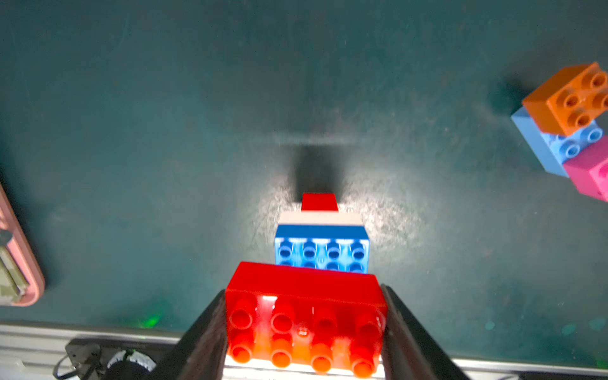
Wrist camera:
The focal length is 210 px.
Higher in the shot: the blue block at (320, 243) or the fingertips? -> the blue block at (320, 243)
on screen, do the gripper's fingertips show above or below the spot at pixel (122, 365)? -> above
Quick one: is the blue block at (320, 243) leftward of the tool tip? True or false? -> false
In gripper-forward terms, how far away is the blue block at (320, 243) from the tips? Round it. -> 4 centimeters
